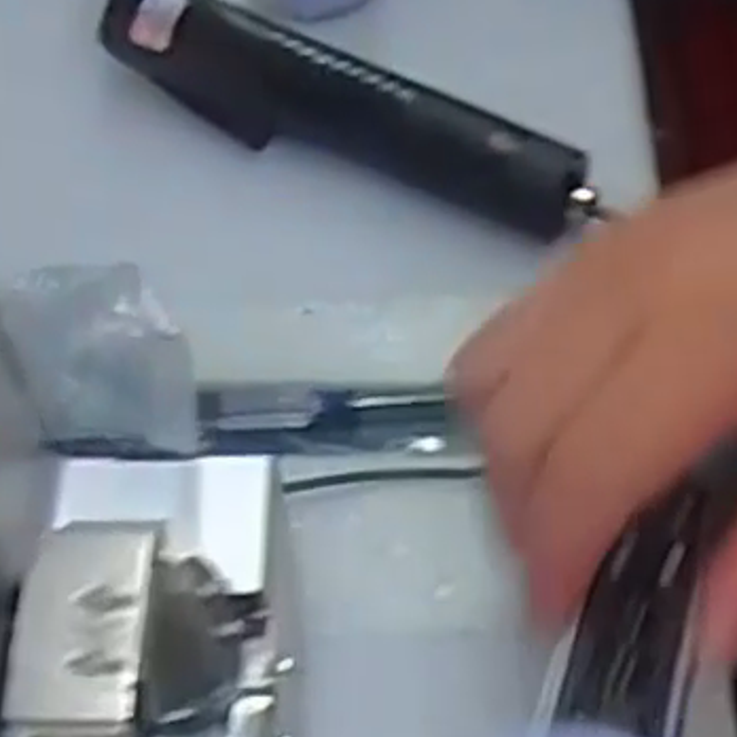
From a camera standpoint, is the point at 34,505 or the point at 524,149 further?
the point at 524,149

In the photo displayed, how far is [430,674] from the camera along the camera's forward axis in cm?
37.6

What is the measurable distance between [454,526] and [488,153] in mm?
136

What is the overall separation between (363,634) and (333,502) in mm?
46

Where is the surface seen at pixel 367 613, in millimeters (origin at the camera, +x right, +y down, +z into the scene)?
(0, 71, 390)

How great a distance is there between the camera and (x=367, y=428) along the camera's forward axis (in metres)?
0.441

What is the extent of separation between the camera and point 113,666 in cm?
27.7

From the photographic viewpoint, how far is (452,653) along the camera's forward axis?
38.0cm

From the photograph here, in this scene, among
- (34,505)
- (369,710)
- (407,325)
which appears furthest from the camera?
(407,325)

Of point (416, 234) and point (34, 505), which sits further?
point (416, 234)

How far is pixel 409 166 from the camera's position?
1.591ft

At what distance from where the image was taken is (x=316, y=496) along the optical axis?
1.358 feet

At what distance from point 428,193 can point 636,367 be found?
21.8 centimetres

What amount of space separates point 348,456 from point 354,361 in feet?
0.126

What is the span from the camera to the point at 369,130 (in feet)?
1.582

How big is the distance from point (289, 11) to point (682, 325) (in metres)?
0.335

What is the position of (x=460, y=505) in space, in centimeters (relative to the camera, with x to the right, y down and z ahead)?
(2.8, 4.1, 40.7)

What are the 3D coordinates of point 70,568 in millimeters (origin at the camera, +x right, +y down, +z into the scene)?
(-64, 43, 289)

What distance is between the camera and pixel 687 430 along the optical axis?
0.285 meters

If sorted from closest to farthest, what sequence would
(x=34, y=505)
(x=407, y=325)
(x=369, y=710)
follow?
(x=34, y=505)
(x=369, y=710)
(x=407, y=325)

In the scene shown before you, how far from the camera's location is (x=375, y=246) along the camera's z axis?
0.508m

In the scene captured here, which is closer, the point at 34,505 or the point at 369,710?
the point at 34,505
